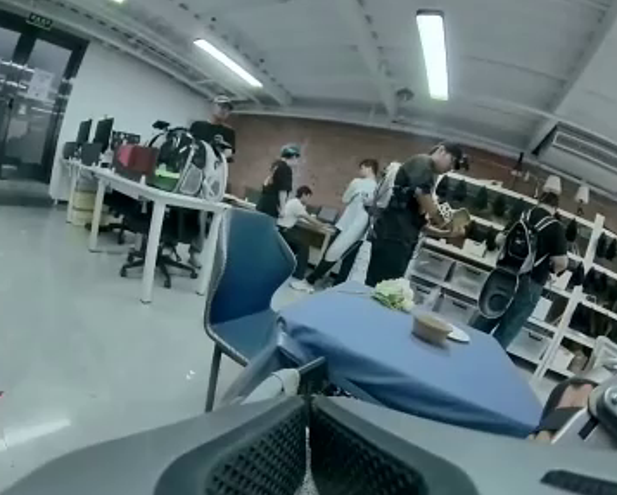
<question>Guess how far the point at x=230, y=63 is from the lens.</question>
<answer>10.1 feet</answer>
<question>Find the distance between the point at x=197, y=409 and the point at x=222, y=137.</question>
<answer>7.8 feet</answer>
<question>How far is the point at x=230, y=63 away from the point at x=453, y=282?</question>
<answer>13.3 feet</answer>
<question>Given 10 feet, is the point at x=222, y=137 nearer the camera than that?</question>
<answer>Yes</answer>
